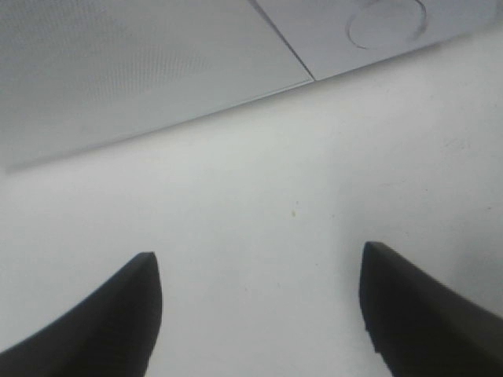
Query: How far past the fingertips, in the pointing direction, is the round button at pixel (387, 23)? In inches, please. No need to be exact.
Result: 4in.
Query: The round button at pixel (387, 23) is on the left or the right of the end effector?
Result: My answer: right.
